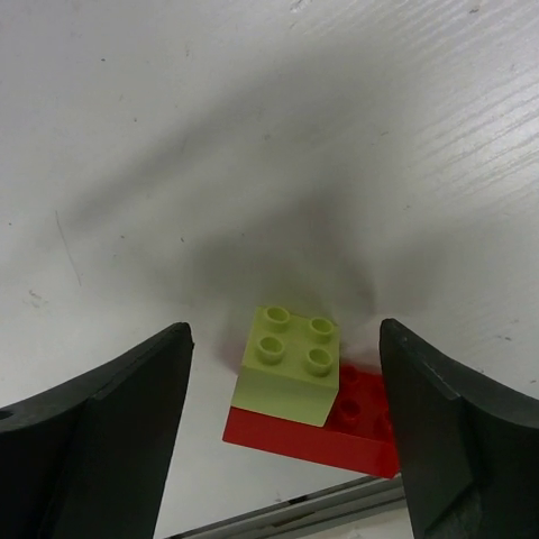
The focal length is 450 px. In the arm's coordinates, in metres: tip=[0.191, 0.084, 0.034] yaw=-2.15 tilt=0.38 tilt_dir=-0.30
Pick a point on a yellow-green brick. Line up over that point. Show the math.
Yellow-green brick: pixel (288, 381)
Spot straight below the gripper: (285, 330)
Gap right in the image: about 0.002 m
Gap up in the image: about -0.007 m
Image right, in the arm's axes = (cos(yaw), sin(yaw)) = (cos(-2.15), sin(-2.15)) = (-0.547, -0.837)
Image up, in the arm's axes = (-sin(yaw), cos(yaw)) = (0.837, -0.547)
Move = gap right * image right + gap up * image up = 0.002 * (-0.547, -0.837) + (-0.007) * (0.837, -0.547) = (-0.007, 0.002) m
Goal = tip + move = (0.191, 0.084) + (-0.007, 0.002) = (0.184, 0.086) m
Length of the move = sqrt((-0.007)^2 + 0.002^2) = 0.007 m
Lined up to begin with (within 0.02 m)? 0.007 < 0.02, so yes
